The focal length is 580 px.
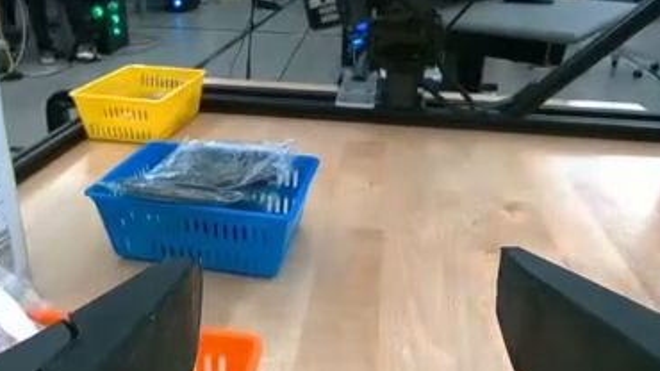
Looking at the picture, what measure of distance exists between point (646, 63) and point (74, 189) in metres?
3.96

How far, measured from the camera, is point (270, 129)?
72.4cm

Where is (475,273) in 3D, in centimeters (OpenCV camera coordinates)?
(10.7, 6.5, 44.0)

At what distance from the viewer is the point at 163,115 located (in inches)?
25.22

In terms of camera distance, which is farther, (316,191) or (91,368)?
(316,191)

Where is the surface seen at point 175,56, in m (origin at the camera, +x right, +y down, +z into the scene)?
(-0.875, -0.733, 3.198)

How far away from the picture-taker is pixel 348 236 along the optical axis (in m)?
0.48

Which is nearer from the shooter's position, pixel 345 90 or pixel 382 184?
pixel 382 184

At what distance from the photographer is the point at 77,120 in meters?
0.65

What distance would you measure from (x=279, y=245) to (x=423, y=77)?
1.412 feet

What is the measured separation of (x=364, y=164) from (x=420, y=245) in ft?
0.55

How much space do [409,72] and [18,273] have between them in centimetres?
51.2

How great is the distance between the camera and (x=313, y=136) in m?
0.70

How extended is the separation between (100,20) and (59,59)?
0.36 metres

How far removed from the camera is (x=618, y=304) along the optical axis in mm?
83

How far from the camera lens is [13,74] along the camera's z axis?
325.0cm

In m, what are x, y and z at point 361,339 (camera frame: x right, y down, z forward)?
(0.019, 0.096, 0.365)

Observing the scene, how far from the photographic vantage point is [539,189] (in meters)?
0.58

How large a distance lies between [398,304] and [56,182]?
35.8 centimetres

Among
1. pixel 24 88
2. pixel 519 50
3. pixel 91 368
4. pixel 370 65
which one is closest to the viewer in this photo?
pixel 91 368

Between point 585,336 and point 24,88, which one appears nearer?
point 585,336

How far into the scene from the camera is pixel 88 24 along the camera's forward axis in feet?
11.16

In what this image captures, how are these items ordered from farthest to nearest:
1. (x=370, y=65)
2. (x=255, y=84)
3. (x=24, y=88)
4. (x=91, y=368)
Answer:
(x=24, y=88)
(x=255, y=84)
(x=370, y=65)
(x=91, y=368)
